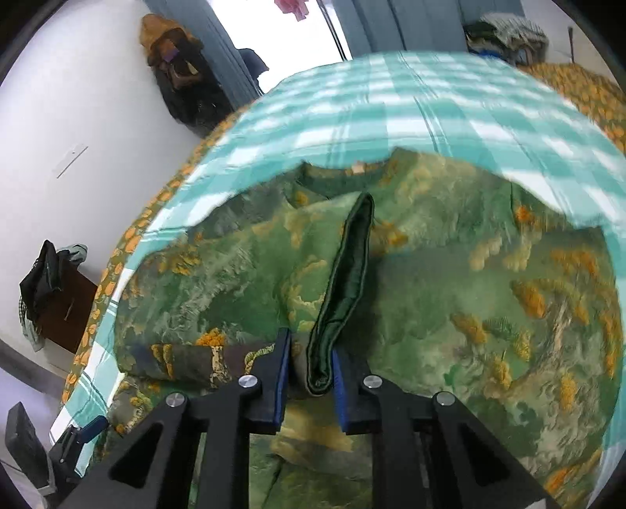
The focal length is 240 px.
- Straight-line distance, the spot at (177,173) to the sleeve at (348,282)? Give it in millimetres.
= 713
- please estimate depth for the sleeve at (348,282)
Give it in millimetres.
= 133
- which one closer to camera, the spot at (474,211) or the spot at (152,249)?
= spot at (474,211)
